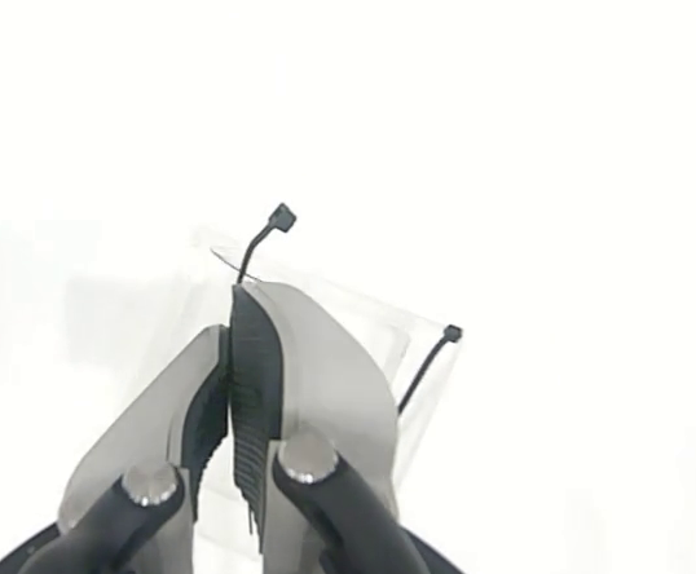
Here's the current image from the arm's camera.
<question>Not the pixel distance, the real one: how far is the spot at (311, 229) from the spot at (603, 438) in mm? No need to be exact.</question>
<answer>approx. 139 millimeters</answer>
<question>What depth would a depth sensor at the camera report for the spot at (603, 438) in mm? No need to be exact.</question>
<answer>approx. 244 millimeters</answer>
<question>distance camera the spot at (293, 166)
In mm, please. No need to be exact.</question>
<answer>approx. 225 millimeters</answer>
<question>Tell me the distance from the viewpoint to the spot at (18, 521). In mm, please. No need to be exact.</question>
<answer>approx. 197 millimeters</answer>
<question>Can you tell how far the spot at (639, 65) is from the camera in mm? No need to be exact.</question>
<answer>approx. 253 millimeters</answer>
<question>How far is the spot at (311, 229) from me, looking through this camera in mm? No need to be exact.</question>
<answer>approx. 225 millimeters</answer>
